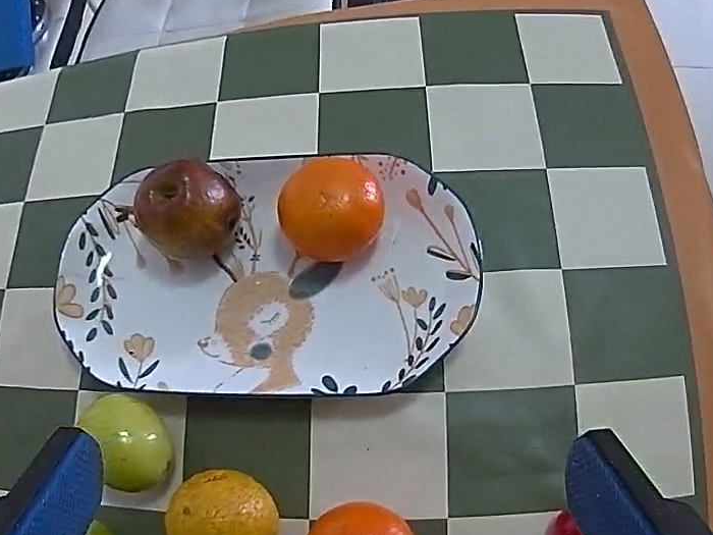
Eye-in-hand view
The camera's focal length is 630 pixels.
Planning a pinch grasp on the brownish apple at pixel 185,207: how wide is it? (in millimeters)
66 mm
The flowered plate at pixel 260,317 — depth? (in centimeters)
38.8 cm
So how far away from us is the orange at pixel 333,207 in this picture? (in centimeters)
35.6 cm
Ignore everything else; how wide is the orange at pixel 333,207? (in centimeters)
6.2 cm
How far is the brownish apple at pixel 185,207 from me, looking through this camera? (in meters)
0.361 m
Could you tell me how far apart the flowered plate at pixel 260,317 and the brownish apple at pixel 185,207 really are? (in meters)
0.083 m
